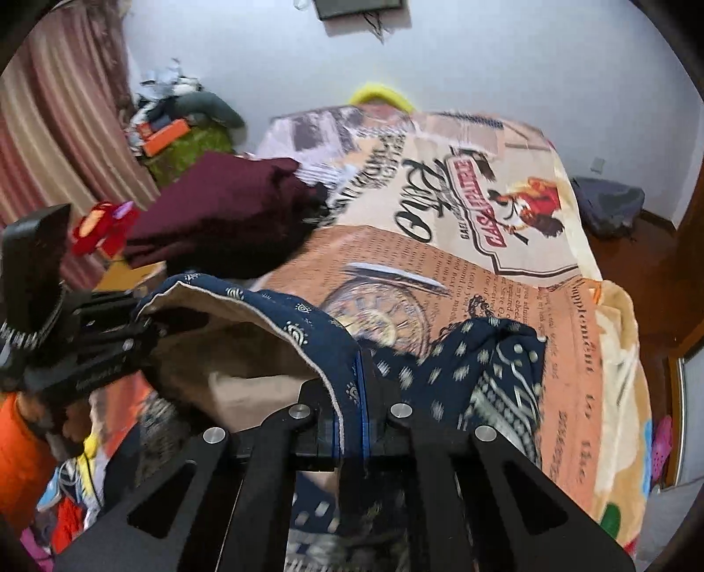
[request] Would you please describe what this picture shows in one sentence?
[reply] A black gripper lifts a dark blue patterned cloth over a bed with a newspaper-style printed cover, with folded dark fabric and a striped curtain to the left, and another black device near an orange sleeve at the left edge.
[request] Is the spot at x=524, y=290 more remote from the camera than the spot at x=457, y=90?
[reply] Nope
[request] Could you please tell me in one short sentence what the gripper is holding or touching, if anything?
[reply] The gripper is holding a dark blue patterned cloth with a pale underside.
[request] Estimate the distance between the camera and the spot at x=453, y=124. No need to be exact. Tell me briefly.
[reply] 0.49 m or so.
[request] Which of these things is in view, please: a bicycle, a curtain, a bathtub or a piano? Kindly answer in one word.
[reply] Curtain
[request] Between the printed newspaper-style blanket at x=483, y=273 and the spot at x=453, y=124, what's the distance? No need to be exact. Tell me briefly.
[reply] 0.41 m
